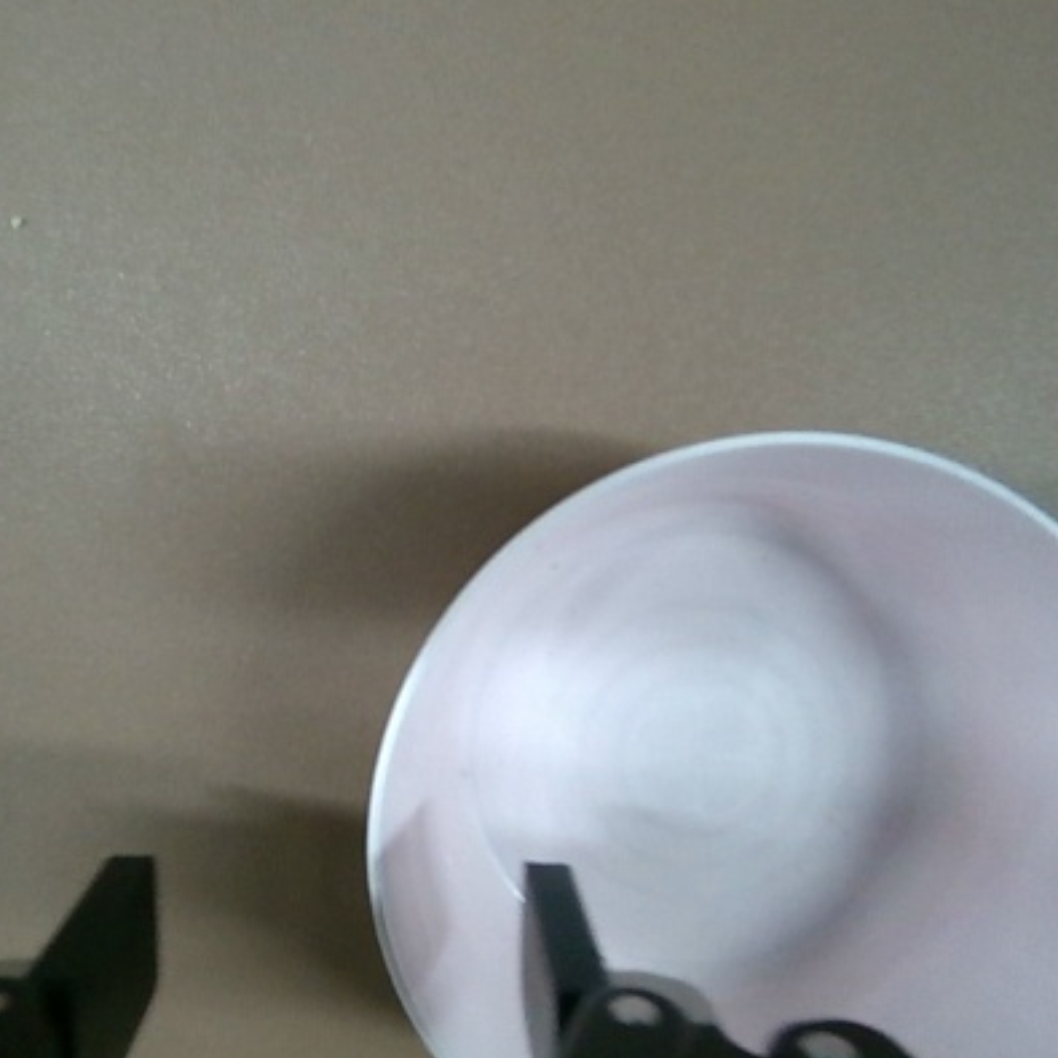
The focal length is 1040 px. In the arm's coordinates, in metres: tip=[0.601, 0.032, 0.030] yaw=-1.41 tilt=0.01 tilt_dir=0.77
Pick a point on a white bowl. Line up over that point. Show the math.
White bowl: pixel (837, 721)
Where the gripper would land: (349, 873)
Offset right in the image ≈ 0.089 m
Offset up in the image ≈ 0.030 m
Image right, in the arm's axes = (cos(yaw), sin(yaw)) = (cos(-1.41), sin(-1.41)) = (0.160, -0.987)
Image up, in the arm's axes = (-sin(yaw), cos(yaw)) = (0.987, 0.160)
Move = offset right * image right + offset up * image up = 0.089 * (0.160, -0.987) + 0.030 * (0.987, 0.160) = (0.044, -0.083) m
Goal = tip + move = (0.601, 0.032) + (0.044, -0.083) = (0.645, -0.051) m
Length of the move = sqrt(0.044^2 + (-0.083)^2) = 0.094 m
Lined up already (within 0.02 m)? 0.094 >= 0.02, so no
